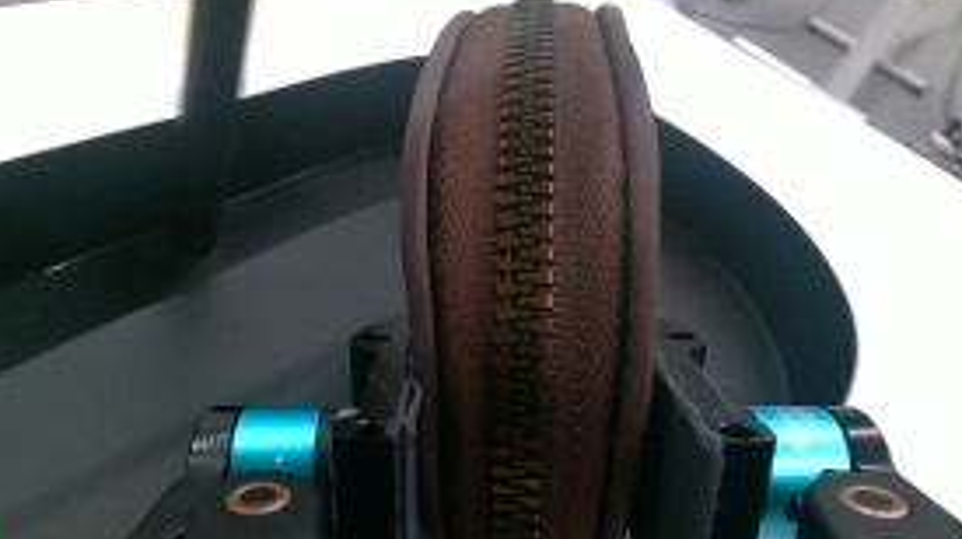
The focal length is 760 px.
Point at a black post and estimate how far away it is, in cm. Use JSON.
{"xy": [211, 96], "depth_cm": 15.7}
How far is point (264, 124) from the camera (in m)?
0.193
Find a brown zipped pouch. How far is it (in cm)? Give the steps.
Position in the image: (529, 271)
Endpoints: (411, 356), (652, 356)
Apparent span = 652 - 411 = 241 px
True span ~ 2.7 cm
Depth = focal length * true span / apparent span = 760 * 2.7 / 241 = 8.5 cm
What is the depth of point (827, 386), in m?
0.196
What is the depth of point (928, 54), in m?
3.015
